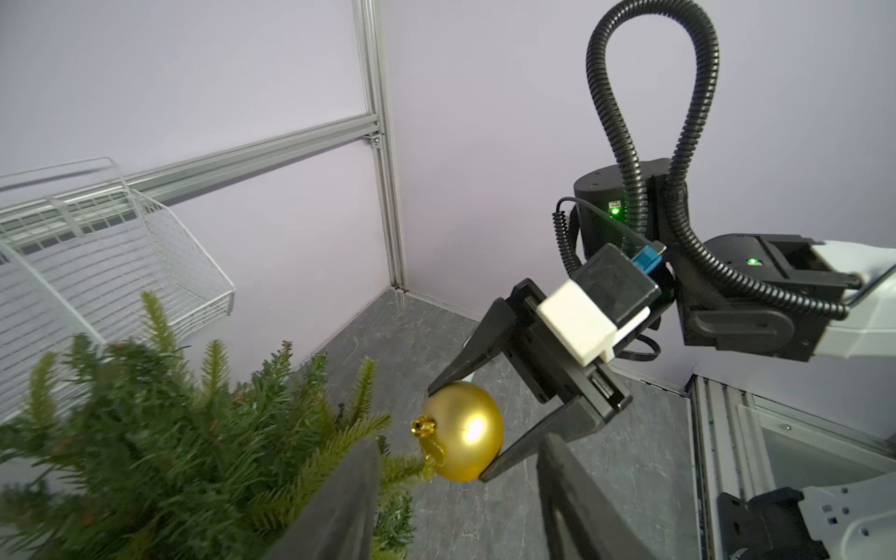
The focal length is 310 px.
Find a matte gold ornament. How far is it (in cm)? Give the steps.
Position in the image: (458, 428)
Endpoints: (426, 454), (497, 407)
Span in the image = √((497 − 426)² + (454 − 407)²) = 85 px
Real span ≈ 5.1 cm
Distance = focal length × real span ÷ span in the image = 310 × 5.1 ÷ 85 = 18.6 cm
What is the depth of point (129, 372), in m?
0.15
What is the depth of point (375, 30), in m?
0.60
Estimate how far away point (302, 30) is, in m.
0.51
